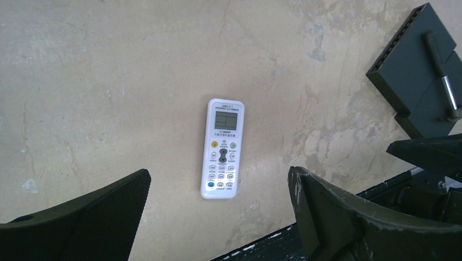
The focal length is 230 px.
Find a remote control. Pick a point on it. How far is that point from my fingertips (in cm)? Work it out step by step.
Where the fingertips would meet: at (222, 171), depth ≈ 14.8 cm
Remote control: at (225, 110), depth ≈ 30.2 cm
Ahead = object depth − fingertip depth = 30.2 − 14.8 = 15.4 cm
Right of the fingertips ≈ -0.4 cm
Down from the fingertips ≈ -5.3 cm
Distance = √(ahead² + right² + down²) = √(15.4² + (-0.4)² + (-5.3)²) = 16.3 cm
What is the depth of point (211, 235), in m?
0.332
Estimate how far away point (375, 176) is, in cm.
41.4
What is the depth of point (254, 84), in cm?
33.5
